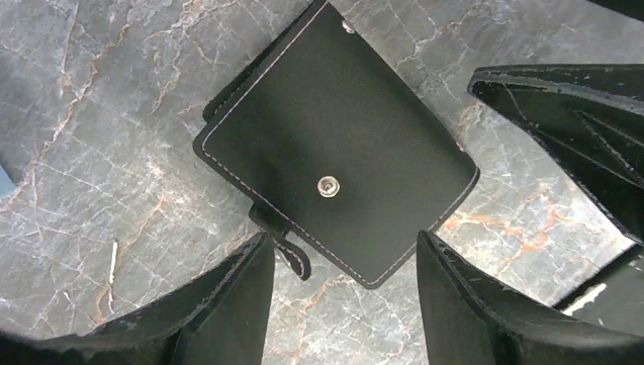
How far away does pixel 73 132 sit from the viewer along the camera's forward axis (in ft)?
0.60

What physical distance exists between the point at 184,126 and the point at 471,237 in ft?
0.48

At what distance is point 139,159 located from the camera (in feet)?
0.62

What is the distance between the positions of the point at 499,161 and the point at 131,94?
169 mm

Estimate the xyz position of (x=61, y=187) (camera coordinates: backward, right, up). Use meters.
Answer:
(-0.186, -0.107, -0.002)

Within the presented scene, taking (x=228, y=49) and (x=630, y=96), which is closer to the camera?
(x=630, y=96)

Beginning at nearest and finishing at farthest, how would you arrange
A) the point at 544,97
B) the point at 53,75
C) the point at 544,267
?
1. the point at 544,97
2. the point at 53,75
3. the point at 544,267

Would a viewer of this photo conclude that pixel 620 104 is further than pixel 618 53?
No

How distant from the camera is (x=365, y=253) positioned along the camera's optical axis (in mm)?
195

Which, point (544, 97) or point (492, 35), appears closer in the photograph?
point (544, 97)

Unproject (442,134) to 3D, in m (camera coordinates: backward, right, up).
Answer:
(-0.190, 0.053, 0.021)

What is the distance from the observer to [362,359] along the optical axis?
8.89 inches

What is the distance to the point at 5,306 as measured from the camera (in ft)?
0.64

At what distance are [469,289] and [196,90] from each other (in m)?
0.14

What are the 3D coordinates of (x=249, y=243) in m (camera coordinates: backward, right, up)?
(-0.135, -0.022, -0.019)

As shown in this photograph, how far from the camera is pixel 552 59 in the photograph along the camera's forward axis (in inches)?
8.01

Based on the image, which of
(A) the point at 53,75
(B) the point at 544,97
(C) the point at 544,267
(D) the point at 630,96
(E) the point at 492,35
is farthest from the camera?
(C) the point at 544,267

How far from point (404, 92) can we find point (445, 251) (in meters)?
0.08

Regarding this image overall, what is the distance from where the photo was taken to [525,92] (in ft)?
0.45

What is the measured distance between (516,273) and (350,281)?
0.09 m

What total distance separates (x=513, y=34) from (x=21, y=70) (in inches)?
8.14

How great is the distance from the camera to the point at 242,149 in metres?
0.17

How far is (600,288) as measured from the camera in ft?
0.78
